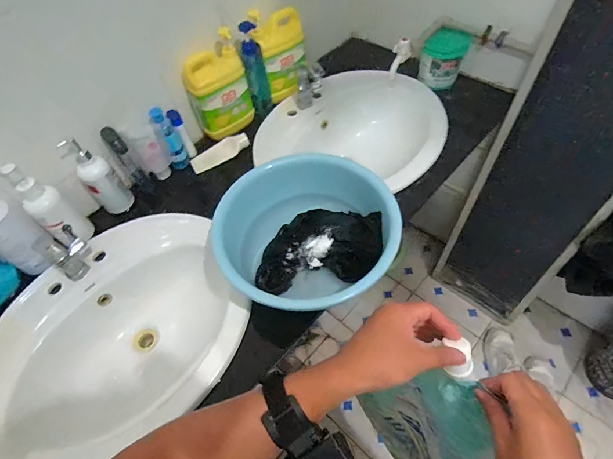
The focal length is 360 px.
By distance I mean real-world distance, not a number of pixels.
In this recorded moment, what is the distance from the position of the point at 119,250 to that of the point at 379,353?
66.5cm

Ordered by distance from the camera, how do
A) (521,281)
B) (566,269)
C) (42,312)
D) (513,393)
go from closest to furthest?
(513,393) → (42,312) → (566,269) → (521,281)

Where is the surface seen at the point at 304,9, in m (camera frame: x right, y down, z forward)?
(-0.006, -0.651, 1.054)

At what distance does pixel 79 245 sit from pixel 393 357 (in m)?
0.691

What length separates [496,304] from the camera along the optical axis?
1.344m

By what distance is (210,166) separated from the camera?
3.019 feet

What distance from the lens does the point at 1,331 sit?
26.70 inches

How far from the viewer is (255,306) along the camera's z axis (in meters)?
0.672

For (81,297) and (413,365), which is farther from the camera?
(81,297)

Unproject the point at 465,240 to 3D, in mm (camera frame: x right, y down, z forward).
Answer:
(588, 40, 1320)

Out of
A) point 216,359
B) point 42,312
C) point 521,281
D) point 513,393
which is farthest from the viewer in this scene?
point 521,281

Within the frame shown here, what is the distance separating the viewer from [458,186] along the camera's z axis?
1.291 meters

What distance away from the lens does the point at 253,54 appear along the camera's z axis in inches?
35.03

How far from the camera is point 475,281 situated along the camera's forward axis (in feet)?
4.455

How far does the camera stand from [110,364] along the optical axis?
75.8 cm

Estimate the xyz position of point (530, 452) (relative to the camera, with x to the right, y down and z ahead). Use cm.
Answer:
(19.1, 19.1, 30.4)

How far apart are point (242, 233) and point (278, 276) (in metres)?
0.116

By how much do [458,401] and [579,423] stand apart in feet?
3.820

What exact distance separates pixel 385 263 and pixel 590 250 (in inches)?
29.82

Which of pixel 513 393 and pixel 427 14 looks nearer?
pixel 513 393

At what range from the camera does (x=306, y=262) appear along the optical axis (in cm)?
68.7

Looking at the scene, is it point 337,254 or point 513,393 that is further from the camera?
point 337,254

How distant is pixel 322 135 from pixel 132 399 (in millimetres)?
791
